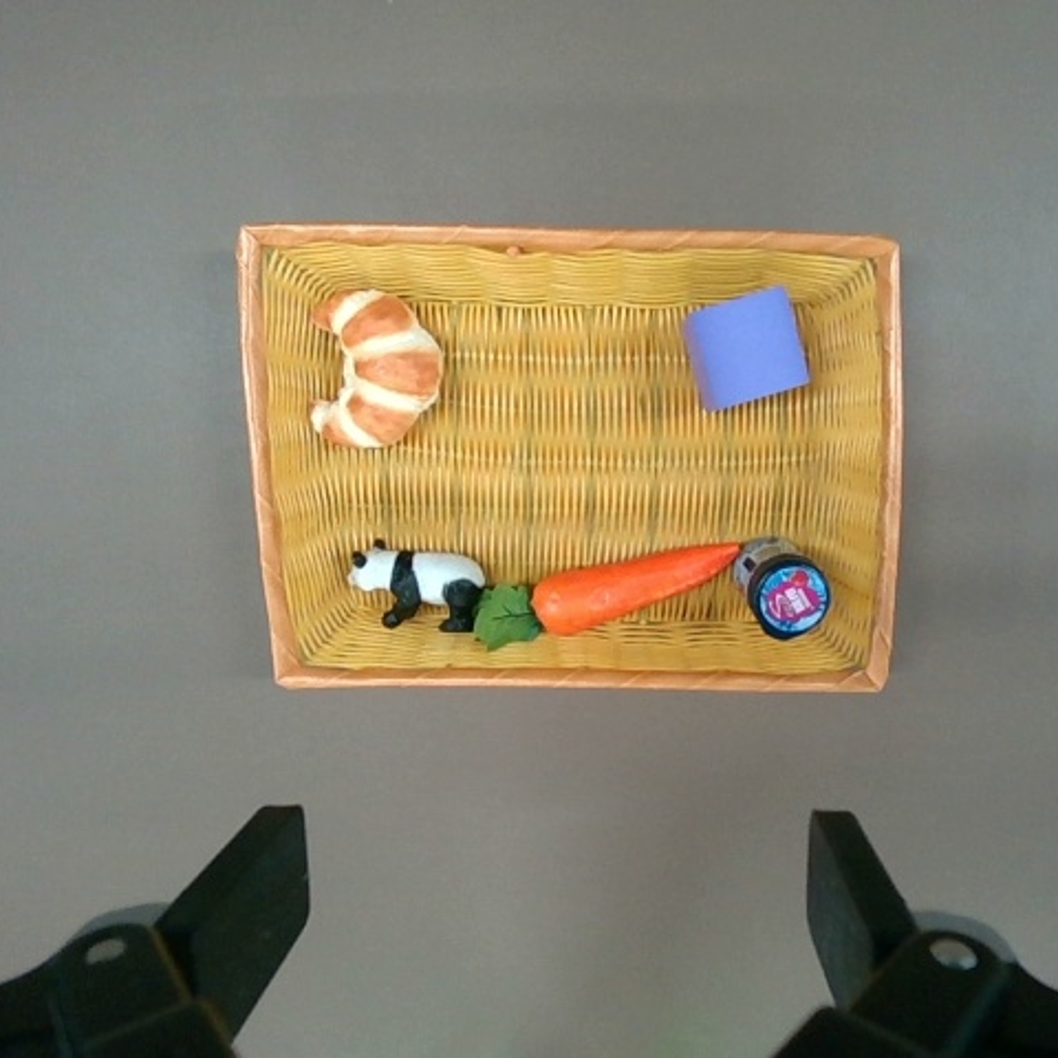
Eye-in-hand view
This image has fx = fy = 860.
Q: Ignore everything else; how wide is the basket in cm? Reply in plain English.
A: The basket measures 27.8 cm across.
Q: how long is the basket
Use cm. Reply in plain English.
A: Lengthwise, the basket comes in at around 39.6 cm.
